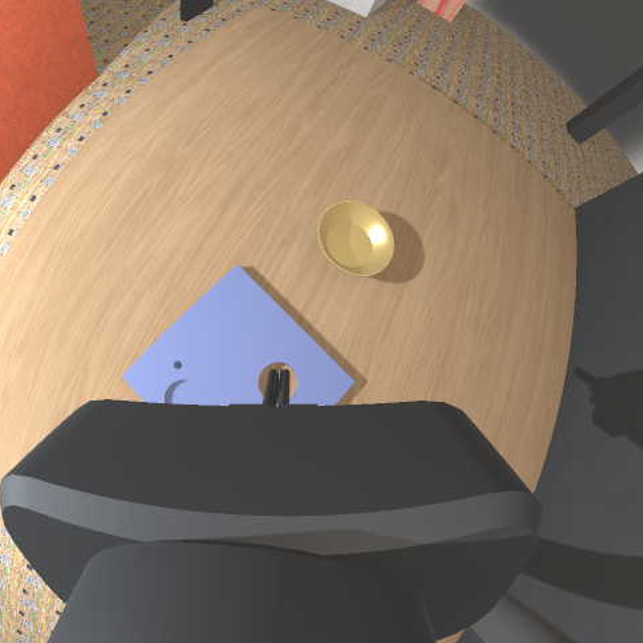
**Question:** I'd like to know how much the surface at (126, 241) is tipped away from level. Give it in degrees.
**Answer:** 0

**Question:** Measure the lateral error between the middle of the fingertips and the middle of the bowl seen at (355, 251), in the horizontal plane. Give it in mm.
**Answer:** 233

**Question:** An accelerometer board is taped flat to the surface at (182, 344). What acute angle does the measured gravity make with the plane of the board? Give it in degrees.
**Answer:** 90

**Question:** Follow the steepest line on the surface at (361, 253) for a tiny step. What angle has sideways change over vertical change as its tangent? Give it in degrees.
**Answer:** 90

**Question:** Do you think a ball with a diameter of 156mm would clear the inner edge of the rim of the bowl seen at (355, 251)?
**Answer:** no

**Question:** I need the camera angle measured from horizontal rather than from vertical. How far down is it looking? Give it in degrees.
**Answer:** 71

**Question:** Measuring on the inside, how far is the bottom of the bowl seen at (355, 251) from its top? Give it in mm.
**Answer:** 27

